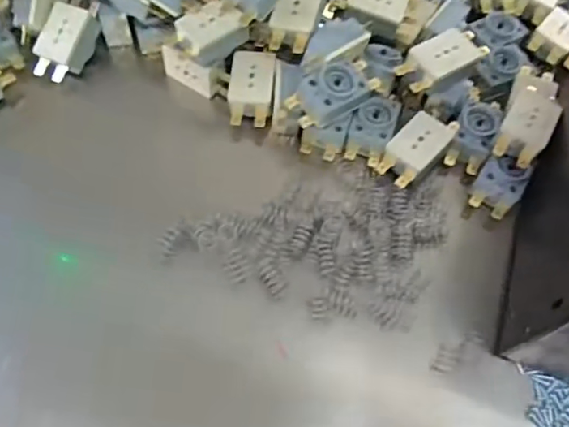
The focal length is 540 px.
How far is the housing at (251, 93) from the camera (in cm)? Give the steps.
Edge pixels: (246, 51), (238, 126)
Physical span ≈ 4.8 cm
Span in the image = √((246 - 238)² + (126 - 51)²) = 75 px
Depth = focal length · physical span / span in the image = 540 · 4.8 / 75 = 34.6 cm
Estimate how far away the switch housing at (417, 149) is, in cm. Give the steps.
Edge pixels: (454, 122), (399, 188)
Physical span ≈ 5.2 cm
Span in the image = √((454 - 399)² + (188 - 122)²) = 86 px
Depth = focal length · physical span / span in the image = 540 · 5.2 / 86 = 32.7 cm
